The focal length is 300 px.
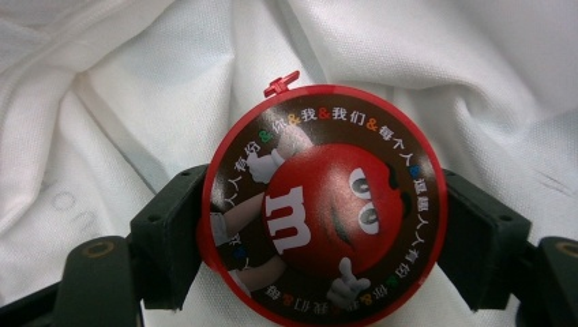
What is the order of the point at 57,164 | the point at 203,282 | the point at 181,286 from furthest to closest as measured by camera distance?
the point at 57,164, the point at 203,282, the point at 181,286

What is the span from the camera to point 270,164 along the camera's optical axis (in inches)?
2.89

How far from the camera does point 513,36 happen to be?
0.112m

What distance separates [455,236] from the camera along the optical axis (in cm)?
7.7

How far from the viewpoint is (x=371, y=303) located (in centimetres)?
7.5

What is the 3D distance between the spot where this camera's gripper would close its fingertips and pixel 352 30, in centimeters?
6.2

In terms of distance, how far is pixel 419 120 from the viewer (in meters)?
0.132

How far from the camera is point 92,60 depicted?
11.8cm

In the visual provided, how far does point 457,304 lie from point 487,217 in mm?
64

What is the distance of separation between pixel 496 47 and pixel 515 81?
1.5 centimetres

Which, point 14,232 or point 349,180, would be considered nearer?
point 349,180

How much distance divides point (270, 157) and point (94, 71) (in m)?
0.103

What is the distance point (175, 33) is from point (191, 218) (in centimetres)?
8.2

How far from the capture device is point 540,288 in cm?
5.7

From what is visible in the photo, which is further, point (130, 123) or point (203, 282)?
point (130, 123)

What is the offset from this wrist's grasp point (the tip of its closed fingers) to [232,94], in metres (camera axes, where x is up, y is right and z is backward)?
(0.039, -0.034, -0.020)

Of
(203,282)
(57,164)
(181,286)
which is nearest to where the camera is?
(181,286)

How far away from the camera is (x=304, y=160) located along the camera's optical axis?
0.241 feet

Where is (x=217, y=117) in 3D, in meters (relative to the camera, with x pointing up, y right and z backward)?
(0.019, -0.029, -0.123)

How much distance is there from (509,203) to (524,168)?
1.5 cm

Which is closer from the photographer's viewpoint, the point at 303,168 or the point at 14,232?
the point at 303,168

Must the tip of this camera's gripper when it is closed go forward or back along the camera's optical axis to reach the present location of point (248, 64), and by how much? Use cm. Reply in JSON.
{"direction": "forward", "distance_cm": 3.1}

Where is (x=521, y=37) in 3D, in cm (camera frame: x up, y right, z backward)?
(4.8, 8.9, -11.1)

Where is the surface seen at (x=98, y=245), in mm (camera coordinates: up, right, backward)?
(-18, -42, -65)

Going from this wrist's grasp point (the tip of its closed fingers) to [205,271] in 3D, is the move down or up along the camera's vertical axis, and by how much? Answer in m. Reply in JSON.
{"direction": "down", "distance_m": 0.028}

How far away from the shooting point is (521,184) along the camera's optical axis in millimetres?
109
